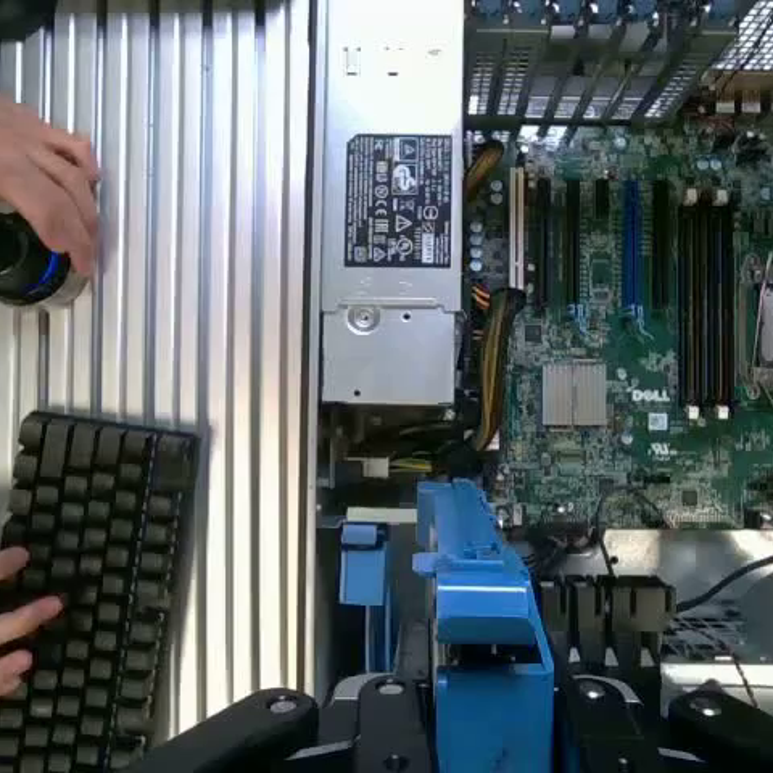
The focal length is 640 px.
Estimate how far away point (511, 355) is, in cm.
44.0
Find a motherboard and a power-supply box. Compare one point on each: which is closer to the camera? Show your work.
Motherboard: pixel (682, 322), depth ≈ 43.6 cm
Power-supply box: pixel (393, 240), depth ≈ 29.7 cm
Comparison: 29.7 < 43.6
Answer: power-supply box
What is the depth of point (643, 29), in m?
0.337
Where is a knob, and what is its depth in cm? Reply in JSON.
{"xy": [13, 258], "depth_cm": 41.8}
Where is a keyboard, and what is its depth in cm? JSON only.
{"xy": [79, 580], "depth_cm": 42.7}
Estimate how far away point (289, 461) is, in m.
0.464
